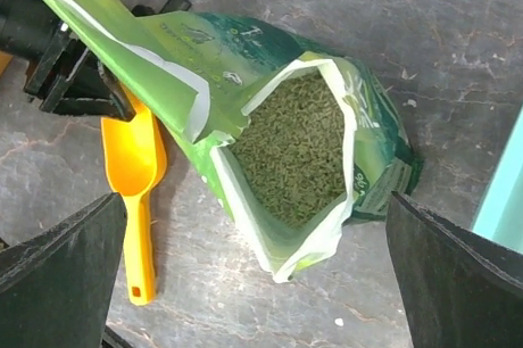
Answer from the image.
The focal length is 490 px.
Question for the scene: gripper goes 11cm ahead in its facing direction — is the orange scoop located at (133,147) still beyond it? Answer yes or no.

yes

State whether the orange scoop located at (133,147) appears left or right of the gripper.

left

